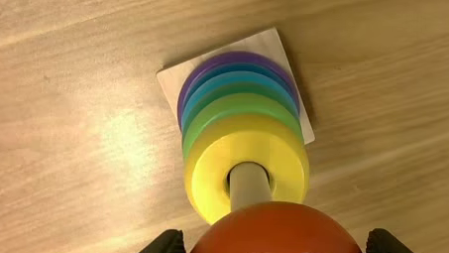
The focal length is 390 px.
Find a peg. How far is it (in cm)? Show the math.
Position in the image: (249, 188)
Edges: (229, 188), (268, 181)
Size in the image = √((268 - 229)² + (188 - 181)²) = 40 px
Physical size ≈ 1.4 cm
Distance from the camera = focal length · physical size / size in the image = 390 · 1.4 / 40 = 13.7 cm
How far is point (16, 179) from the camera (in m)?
0.28
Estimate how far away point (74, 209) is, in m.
0.29
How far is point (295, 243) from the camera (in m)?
0.08
